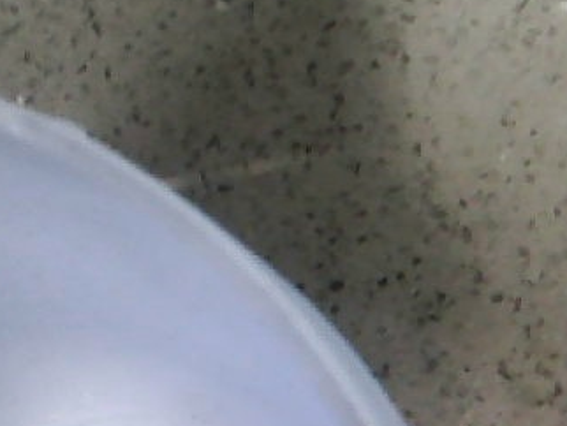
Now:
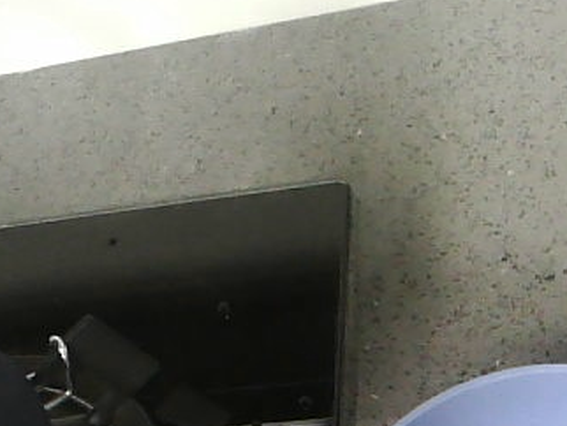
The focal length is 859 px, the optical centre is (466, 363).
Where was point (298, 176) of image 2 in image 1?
out of view
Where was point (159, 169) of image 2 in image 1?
out of view
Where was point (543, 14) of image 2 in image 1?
out of view
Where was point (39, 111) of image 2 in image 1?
out of view
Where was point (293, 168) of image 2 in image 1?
out of view
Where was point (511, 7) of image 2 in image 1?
out of view
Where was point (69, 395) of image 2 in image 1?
out of view
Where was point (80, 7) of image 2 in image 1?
out of view
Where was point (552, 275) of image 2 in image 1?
out of view
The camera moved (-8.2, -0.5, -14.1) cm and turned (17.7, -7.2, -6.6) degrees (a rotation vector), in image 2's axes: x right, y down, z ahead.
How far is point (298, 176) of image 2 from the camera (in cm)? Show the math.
In image 1: out of view, so can't triangulate
Depth ≈ 41.8 cm
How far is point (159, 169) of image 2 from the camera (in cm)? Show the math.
In image 1: out of view, so can't triangulate
Depth ≈ 44.1 cm
